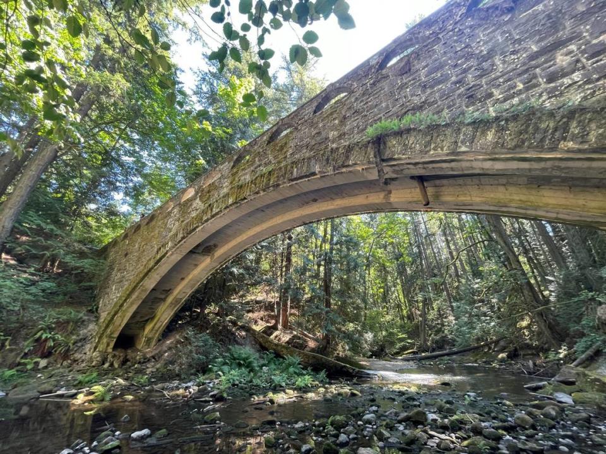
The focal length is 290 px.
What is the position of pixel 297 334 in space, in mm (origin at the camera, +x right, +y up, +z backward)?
(-178, -3188, -8500)

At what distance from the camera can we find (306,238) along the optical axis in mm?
12273

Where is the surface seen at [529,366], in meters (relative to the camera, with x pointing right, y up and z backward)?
(5.83, -3.57, -7.37)

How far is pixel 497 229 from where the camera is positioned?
8594mm

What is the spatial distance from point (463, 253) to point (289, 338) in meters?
19.5

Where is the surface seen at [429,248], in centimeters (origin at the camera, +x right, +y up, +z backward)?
(1096, -183, -2484)

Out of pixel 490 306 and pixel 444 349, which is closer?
pixel 490 306

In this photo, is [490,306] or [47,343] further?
[490,306]

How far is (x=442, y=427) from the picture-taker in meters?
3.37

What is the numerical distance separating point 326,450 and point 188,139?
32.3 ft

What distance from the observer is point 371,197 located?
157 inches

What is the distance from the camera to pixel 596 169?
1.84 meters

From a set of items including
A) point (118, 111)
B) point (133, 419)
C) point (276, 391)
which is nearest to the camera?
point (133, 419)

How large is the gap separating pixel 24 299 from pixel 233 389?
16.9 feet

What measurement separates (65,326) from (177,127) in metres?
6.38

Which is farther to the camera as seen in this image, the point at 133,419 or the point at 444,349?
the point at 444,349

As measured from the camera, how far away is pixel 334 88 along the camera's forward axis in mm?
4453

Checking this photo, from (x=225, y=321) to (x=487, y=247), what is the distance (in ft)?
29.2

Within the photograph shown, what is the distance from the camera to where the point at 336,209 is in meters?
4.46

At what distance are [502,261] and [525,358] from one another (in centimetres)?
280

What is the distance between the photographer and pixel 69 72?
6289mm

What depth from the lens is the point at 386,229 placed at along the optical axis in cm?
1634

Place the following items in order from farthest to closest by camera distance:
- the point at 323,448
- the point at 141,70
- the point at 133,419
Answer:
the point at 141,70, the point at 133,419, the point at 323,448
